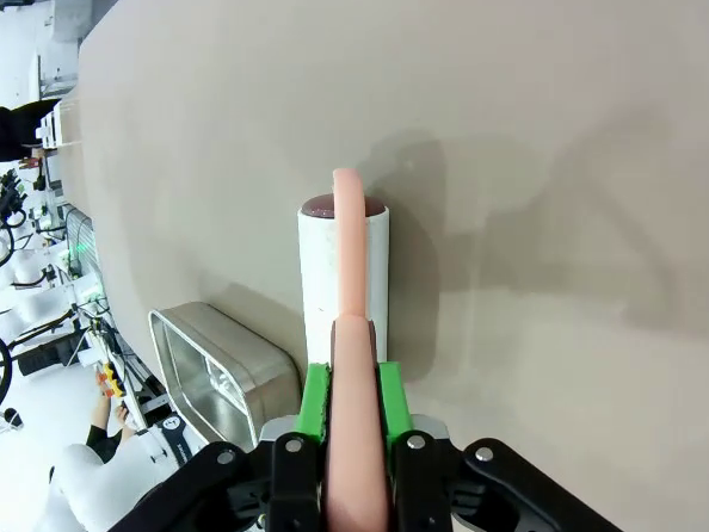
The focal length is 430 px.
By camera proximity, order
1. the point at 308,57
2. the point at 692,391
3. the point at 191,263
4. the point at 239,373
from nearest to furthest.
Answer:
1. the point at 692,391
2. the point at 308,57
3. the point at 239,373
4. the point at 191,263

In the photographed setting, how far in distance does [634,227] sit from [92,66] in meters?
0.758

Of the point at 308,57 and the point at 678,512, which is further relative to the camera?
the point at 308,57

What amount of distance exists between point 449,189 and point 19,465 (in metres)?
5.028

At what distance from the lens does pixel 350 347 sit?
0.149 m

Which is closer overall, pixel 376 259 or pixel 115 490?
pixel 376 259

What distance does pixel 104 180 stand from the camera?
619mm

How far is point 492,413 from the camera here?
0.208 m

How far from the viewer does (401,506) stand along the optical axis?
0.083 meters

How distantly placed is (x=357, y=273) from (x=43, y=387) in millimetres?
5488

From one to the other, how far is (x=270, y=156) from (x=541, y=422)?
0.231 meters

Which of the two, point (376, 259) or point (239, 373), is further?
point (239, 373)

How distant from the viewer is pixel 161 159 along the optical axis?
1.369ft

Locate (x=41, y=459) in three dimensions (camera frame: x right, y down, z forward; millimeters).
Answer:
(-3251, 1957, 3283)

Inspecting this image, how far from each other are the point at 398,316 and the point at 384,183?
74 millimetres

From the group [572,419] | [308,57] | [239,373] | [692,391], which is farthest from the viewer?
[239,373]

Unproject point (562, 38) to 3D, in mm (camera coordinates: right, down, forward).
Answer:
(79, -88, 136)

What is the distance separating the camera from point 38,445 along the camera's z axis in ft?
11.155

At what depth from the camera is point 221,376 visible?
0.452m

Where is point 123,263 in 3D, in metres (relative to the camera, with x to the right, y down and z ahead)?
(-0.380, -0.007, 0.641)

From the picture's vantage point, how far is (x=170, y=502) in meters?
0.081

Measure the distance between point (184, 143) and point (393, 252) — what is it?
9.88 inches

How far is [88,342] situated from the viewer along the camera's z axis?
2205 millimetres
